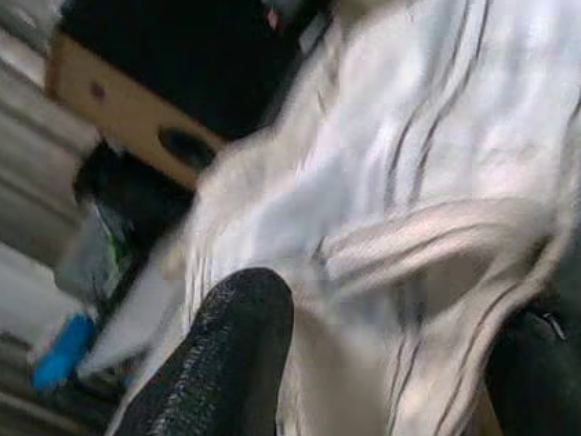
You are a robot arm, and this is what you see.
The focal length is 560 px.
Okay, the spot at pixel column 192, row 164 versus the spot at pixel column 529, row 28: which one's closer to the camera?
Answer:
spot at pixel column 529, row 28
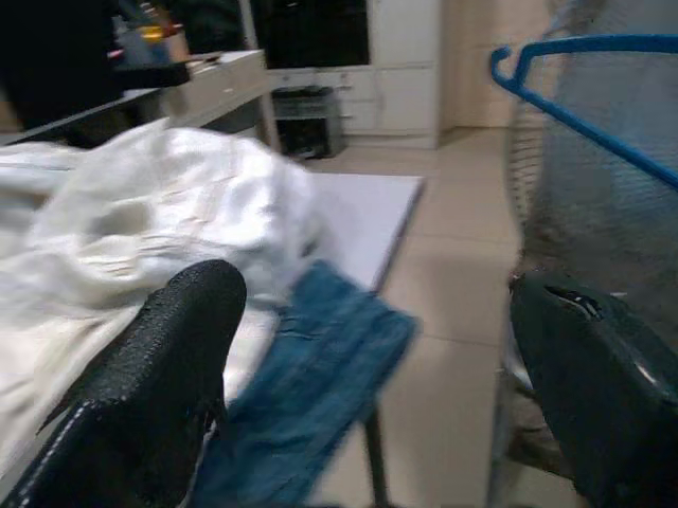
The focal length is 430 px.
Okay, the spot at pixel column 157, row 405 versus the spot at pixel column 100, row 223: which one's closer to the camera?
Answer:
spot at pixel column 157, row 405
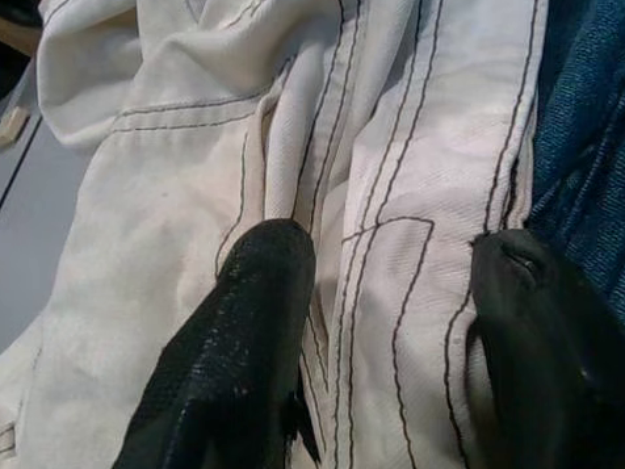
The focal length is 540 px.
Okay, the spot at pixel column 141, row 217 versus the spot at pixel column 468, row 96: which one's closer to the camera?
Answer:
spot at pixel column 468, row 96
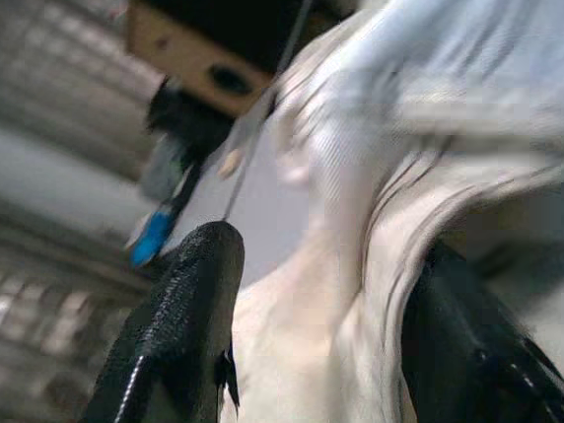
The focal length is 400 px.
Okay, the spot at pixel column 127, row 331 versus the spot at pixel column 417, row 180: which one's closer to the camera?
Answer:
spot at pixel column 127, row 331
